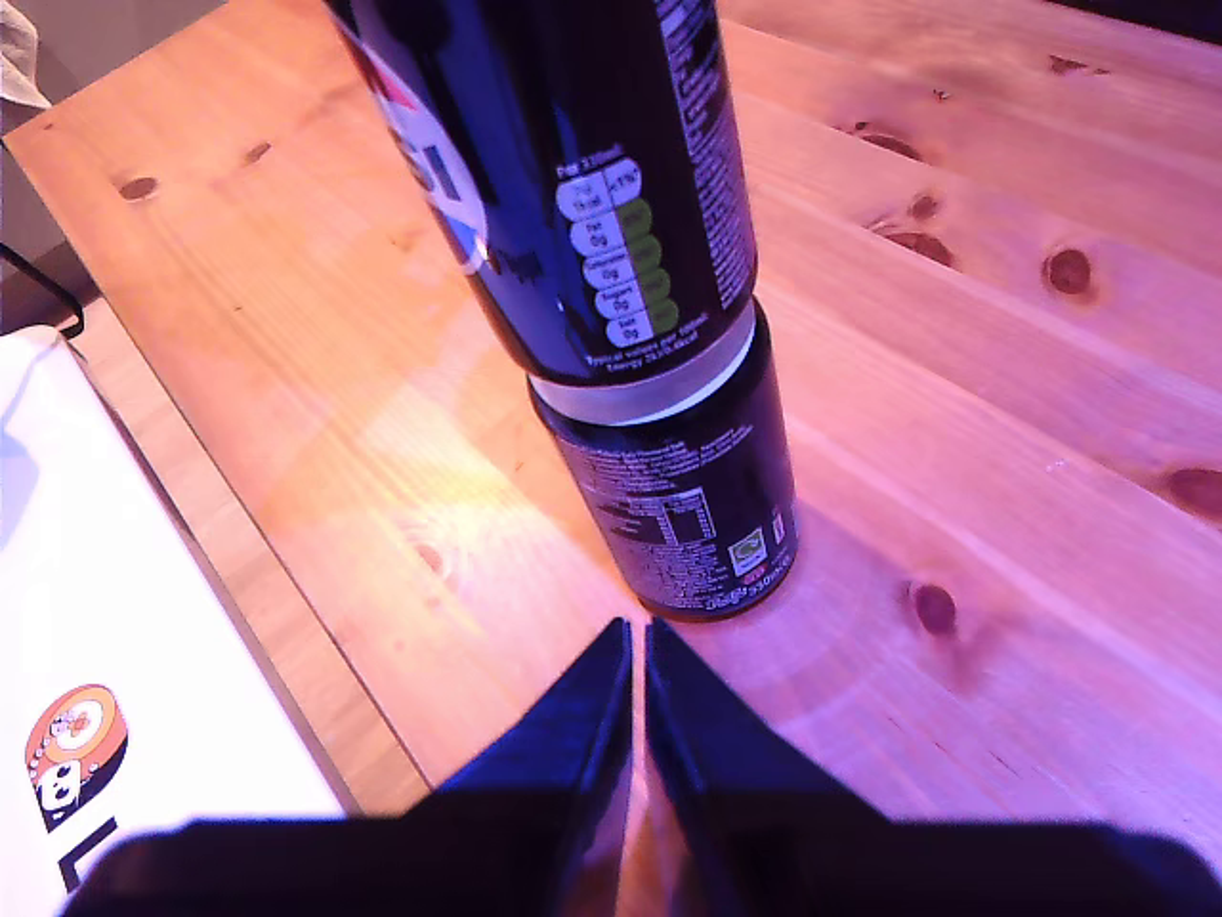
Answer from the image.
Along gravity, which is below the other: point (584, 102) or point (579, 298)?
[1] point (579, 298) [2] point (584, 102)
[1]
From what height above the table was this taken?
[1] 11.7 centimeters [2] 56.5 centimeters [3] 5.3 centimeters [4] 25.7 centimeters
[4]
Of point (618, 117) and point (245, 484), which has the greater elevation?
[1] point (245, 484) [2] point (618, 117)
[2]
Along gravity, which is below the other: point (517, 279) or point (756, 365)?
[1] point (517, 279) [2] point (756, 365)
[2]
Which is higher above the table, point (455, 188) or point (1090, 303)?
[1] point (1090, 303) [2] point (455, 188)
[2]
